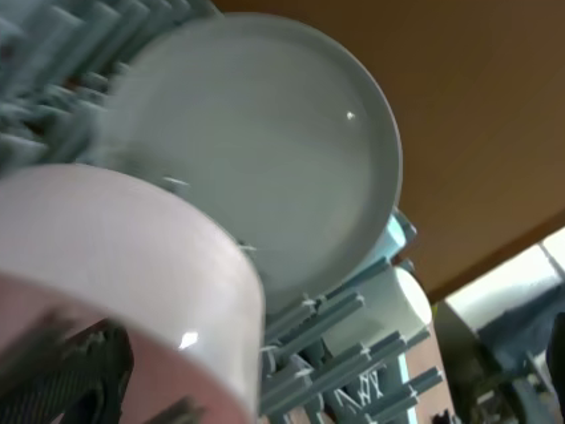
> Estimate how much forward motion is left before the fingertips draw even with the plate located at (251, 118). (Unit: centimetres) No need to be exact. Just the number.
19
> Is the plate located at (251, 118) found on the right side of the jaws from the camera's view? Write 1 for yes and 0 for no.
0
